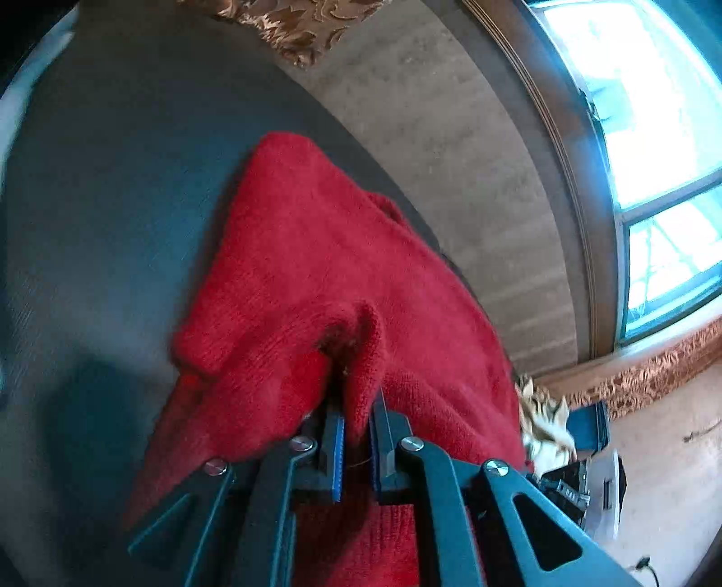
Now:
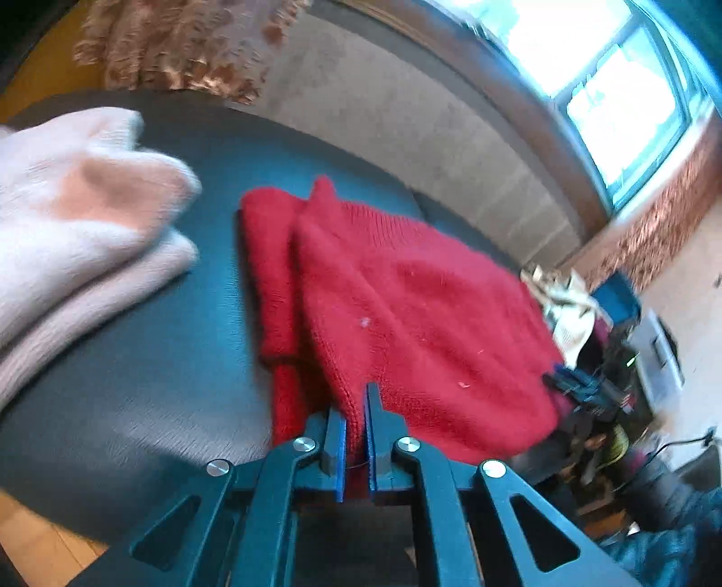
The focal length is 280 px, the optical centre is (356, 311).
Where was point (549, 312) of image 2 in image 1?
[529, 443]
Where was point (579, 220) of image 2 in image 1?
[588, 339]
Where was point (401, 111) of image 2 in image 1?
[468, 155]
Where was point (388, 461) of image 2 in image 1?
on the gripper
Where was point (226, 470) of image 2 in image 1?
on the gripper
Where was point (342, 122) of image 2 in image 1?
[397, 137]
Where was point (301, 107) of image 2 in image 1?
[359, 99]
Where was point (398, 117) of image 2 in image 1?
[461, 160]
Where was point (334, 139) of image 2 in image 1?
[378, 153]
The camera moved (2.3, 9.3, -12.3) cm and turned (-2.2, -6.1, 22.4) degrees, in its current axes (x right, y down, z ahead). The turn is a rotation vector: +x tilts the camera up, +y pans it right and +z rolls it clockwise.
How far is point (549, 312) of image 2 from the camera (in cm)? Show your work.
Same point in image 1: (529, 443)
Lens distortion: too large to triangulate
Estimated depth ~ 54.3 cm
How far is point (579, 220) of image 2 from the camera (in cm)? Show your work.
Same point in image 1: (588, 339)
Lens distortion: too large to triangulate
Estimated depth ~ 82.1 cm
